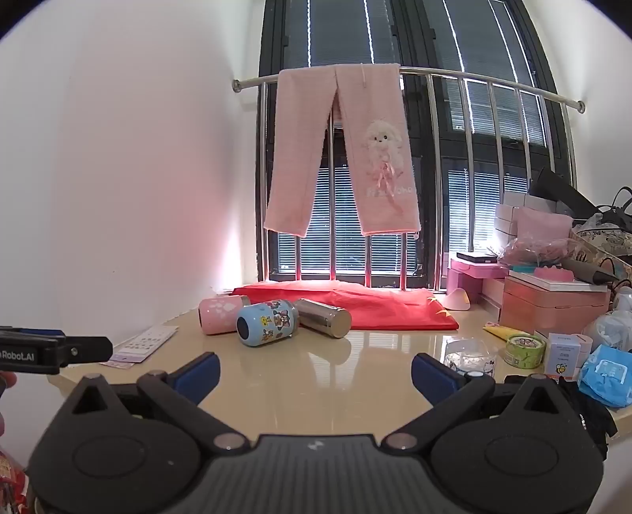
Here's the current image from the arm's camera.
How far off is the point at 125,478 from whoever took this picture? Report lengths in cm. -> 3.8 cm.
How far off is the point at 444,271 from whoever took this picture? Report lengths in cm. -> 107.1 cm.
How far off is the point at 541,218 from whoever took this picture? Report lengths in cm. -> 69.1 cm.
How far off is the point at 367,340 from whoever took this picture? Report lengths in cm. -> 60.9 cm.
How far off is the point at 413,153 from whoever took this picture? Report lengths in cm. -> 104.0 cm.
